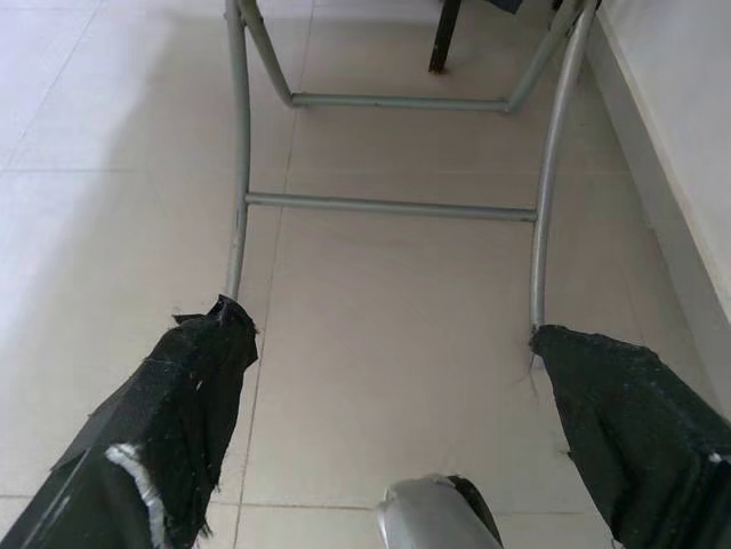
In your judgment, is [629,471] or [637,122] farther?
[637,122]

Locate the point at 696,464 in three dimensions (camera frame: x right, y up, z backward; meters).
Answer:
(0.043, -0.025, -0.060)

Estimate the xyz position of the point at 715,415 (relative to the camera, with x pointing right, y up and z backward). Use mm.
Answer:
(49, -20, -65)

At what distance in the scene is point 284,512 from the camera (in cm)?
64.6

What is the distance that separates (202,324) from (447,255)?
793 millimetres

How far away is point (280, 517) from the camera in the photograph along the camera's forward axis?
0.643 metres

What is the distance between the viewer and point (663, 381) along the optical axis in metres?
0.070

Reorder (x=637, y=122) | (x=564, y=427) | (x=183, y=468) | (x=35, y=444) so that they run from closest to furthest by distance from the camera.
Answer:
(x=183, y=468)
(x=564, y=427)
(x=35, y=444)
(x=637, y=122)

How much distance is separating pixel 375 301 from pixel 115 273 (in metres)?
0.484

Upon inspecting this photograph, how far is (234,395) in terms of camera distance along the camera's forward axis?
0.289 feet

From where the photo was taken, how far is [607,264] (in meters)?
0.837

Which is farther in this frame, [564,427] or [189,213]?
[189,213]

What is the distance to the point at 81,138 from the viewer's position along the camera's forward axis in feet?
3.434

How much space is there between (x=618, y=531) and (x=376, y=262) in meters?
0.783

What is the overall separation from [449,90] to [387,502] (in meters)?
0.974

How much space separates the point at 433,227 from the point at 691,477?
0.839 meters

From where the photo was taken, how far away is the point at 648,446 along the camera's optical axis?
0.068m

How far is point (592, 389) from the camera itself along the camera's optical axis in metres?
0.081

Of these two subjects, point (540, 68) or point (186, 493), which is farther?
point (540, 68)

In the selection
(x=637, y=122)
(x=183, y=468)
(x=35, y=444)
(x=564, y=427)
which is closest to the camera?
(x=183, y=468)

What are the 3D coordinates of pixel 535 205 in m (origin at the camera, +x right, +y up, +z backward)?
(0.335, 0.139, -0.920)

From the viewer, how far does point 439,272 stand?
0.842m

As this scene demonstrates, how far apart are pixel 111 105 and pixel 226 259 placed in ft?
1.869
